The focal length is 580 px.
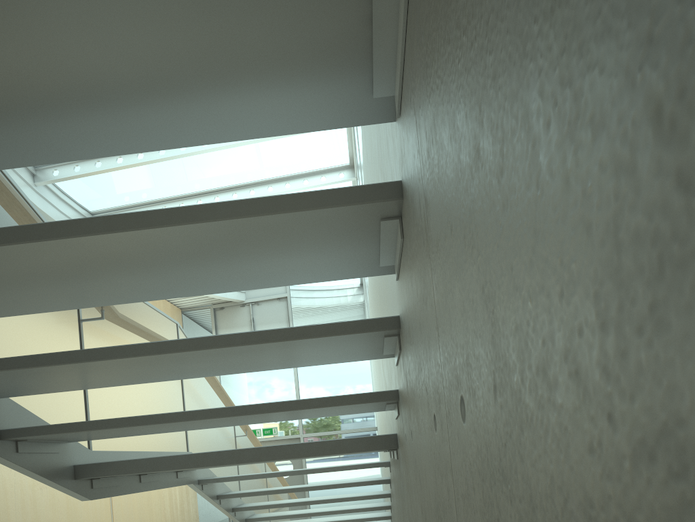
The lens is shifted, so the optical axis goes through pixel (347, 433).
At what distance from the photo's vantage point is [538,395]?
36 centimetres

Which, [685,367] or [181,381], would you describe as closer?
[685,367]

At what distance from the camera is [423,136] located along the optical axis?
2.52 ft

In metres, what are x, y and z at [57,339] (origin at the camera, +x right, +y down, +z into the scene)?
(-1.36, -0.44, 2.70)

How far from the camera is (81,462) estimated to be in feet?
9.08

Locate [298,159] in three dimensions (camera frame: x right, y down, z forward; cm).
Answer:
(-76, -428, 900)

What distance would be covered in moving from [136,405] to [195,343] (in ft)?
6.75

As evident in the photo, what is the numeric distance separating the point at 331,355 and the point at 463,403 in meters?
1.32

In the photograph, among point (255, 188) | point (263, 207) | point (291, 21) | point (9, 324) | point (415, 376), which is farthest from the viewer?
point (255, 188)

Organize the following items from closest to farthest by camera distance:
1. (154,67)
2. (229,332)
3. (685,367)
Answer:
(685,367) → (154,67) → (229,332)

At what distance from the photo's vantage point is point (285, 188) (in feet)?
31.3

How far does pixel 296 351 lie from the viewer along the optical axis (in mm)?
1822

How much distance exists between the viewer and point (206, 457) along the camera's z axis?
2.66 m

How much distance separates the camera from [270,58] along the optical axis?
94cm

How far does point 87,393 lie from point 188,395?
5.39 feet

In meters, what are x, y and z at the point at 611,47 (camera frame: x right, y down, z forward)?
(0.10, -0.15, 0.22)

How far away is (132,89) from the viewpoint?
0.99m

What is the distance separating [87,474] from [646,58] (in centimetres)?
283

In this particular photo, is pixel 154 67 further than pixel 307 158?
No

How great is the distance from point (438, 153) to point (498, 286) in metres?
0.30

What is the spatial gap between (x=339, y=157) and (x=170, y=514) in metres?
7.99

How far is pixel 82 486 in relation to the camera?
2753mm
